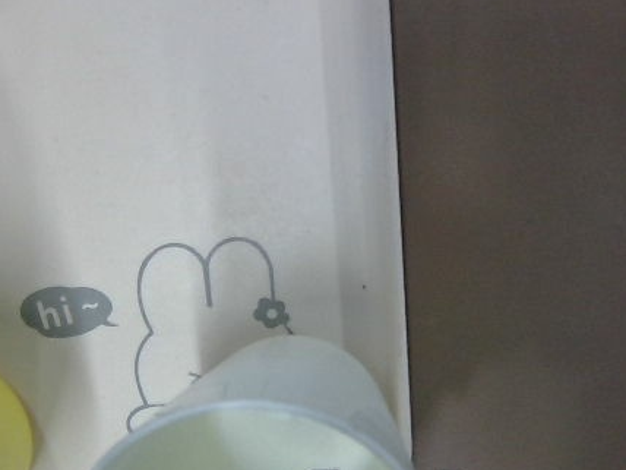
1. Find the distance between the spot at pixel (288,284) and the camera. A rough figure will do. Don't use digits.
Twenty-one centimetres
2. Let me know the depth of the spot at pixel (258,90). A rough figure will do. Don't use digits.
Twenty centimetres
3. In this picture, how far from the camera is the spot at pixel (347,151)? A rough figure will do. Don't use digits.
Twenty centimetres
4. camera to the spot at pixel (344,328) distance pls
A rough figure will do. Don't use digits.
Twenty-one centimetres
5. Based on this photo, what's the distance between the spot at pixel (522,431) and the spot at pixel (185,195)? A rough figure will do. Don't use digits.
Thirteen centimetres
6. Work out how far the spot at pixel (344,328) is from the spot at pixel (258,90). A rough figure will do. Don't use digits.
Eight centimetres
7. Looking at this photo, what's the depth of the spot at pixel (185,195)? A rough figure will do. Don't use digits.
Twenty-one centimetres
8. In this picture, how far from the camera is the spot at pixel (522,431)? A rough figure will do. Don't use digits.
Twenty-one centimetres
